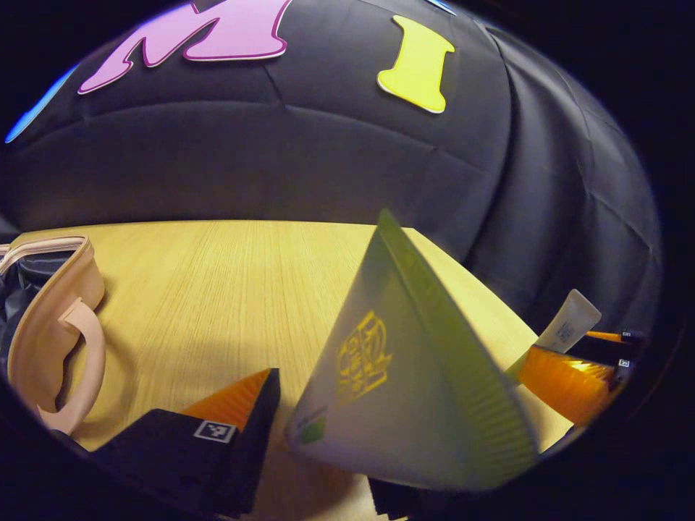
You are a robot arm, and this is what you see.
Need to know the nearer one: the surface at <158, 352> or the surface at <333, 257>.
The surface at <158, 352>.
Between the surface at <158, 352> and the surface at <363, 147>, how far is it?
~402 millimetres.
Which sits further from the lens, the surface at <363, 143> or the surface at <159, 259>?
The surface at <363, 143>.
Give me the depth of the surface at <363, 147>.
~333 millimetres.
Compute the norm of the vector from the surface at <487, 132> to the surface at <333, 257>.
~474 millimetres.
How far does the surface at <302, 247> lie from the point of view of this shot?
~328 millimetres.
Tell me the distance between the camera and the surface at <487, 132>.
~374 millimetres.
